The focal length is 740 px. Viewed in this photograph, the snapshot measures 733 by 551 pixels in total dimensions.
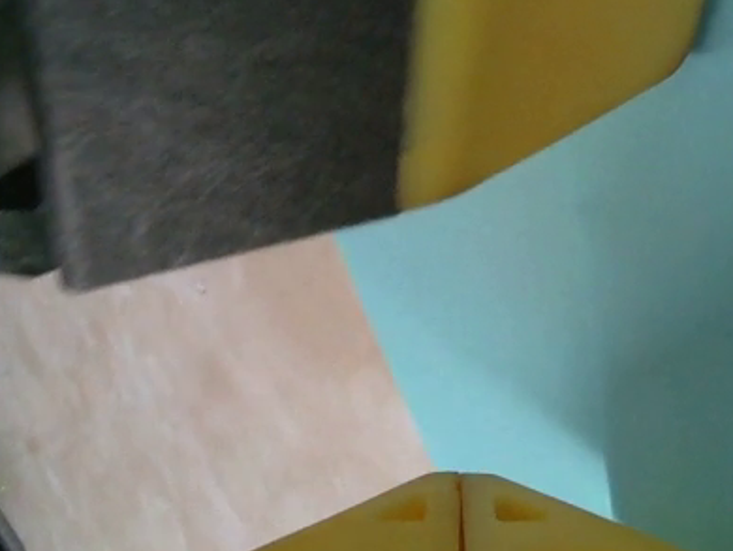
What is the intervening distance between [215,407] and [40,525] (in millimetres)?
166

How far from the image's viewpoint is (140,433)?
0.716 ft

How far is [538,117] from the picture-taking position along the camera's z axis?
66 mm

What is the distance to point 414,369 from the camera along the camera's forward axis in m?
0.13

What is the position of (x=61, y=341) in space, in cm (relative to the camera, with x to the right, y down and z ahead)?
(-9.7, 2.1, 24.9)

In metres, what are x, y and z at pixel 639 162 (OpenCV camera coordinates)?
(0.034, -0.014, 0.088)

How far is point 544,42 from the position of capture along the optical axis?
0.201 ft

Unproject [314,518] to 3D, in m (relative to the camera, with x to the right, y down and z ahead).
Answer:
(-0.010, 0.051, 0.160)

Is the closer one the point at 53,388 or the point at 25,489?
the point at 53,388

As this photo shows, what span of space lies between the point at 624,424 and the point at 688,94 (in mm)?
44

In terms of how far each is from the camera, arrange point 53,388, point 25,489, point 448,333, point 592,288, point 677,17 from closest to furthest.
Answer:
point 677,17, point 592,288, point 448,333, point 53,388, point 25,489

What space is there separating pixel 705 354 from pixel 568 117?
3.8 centimetres

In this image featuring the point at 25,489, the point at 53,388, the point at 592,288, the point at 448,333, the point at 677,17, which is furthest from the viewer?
the point at 25,489

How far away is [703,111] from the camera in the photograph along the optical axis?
81 millimetres

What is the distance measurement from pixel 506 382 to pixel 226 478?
0.316 ft

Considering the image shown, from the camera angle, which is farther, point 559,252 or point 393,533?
point 559,252

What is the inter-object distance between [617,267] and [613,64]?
1.29 inches

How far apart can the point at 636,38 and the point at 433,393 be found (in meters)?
0.07

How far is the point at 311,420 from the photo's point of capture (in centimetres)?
15.3

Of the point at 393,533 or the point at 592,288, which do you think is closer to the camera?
the point at 393,533

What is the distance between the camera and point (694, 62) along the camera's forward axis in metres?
0.08

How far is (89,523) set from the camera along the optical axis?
0.26 metres

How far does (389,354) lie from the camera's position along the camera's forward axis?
13.1cm
